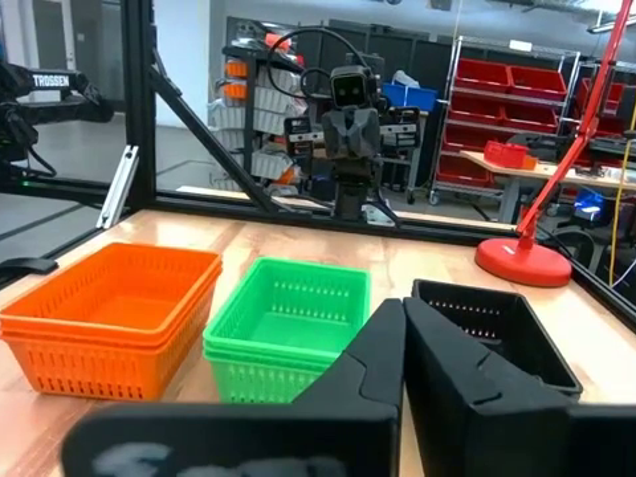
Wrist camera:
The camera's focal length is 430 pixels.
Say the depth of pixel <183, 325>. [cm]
32.9
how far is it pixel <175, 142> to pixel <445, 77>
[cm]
241.6
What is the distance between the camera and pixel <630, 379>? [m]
0.383
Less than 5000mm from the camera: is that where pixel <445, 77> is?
yes
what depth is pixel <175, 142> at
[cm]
400.7
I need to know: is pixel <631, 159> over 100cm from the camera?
yes
